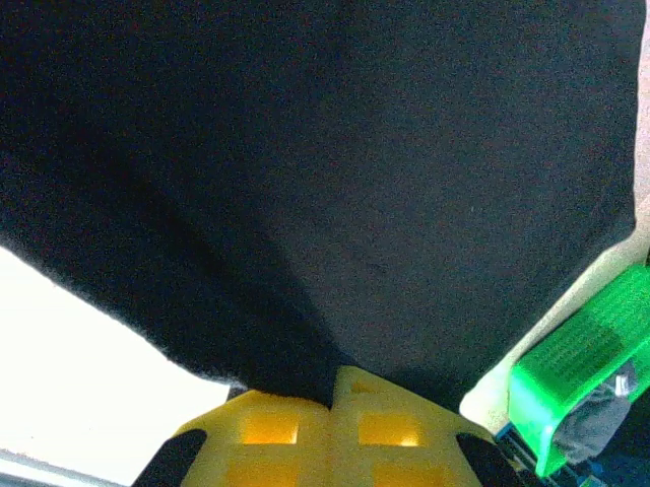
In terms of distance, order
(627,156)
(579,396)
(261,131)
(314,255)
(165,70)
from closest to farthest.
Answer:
(165,70) < (261,131) < (314,255) < (627,156) < (579,396)

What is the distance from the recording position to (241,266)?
25.2cm

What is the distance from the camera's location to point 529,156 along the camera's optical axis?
359 mm

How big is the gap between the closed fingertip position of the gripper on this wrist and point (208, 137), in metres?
0.158

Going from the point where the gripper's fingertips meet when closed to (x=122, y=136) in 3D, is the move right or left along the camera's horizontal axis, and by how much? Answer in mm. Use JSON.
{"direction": "left", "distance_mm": 97}

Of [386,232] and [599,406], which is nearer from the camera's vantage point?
[386,232]

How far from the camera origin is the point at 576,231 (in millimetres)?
475

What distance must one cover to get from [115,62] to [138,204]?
0.065 m

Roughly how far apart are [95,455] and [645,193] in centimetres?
69.6

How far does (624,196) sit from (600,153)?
121 millimetres

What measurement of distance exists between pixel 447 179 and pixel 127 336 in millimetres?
259

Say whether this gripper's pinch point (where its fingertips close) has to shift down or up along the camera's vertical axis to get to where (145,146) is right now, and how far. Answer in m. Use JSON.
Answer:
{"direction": "up", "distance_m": 0.082}

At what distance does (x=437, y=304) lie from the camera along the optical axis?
0.400m

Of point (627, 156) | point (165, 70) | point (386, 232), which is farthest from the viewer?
point (627, 156)

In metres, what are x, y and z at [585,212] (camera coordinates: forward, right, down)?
(0.465, 0.309, -0.036)

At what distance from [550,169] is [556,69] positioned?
0.338 feet

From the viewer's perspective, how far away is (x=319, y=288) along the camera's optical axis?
0.986ft

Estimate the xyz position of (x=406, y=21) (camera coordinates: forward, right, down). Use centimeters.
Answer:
(23.3, 4.9, -13.2)

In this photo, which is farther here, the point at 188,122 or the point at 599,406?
the point at 599,406

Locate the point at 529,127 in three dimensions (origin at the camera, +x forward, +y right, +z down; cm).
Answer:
(33.9, 17.7, -10.0)

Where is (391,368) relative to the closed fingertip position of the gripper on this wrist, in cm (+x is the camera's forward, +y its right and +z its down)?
(32.1, 6.9, 9.8)

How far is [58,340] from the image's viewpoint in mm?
226

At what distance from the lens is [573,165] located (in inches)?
15.88

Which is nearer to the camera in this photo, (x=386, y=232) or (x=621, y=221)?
(x=386, y=232)

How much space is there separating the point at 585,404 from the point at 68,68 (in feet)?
2.719

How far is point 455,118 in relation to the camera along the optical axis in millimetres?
291

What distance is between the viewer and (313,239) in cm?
27.5
